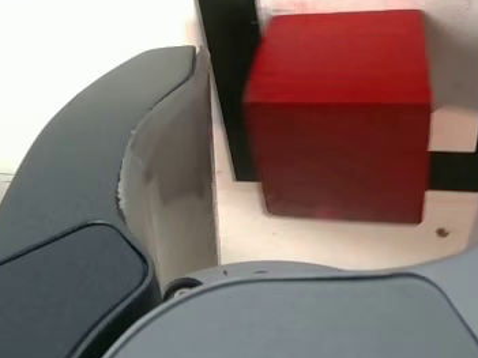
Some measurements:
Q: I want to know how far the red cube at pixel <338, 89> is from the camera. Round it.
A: 12 cm.
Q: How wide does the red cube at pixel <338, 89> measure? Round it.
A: 4 cm.
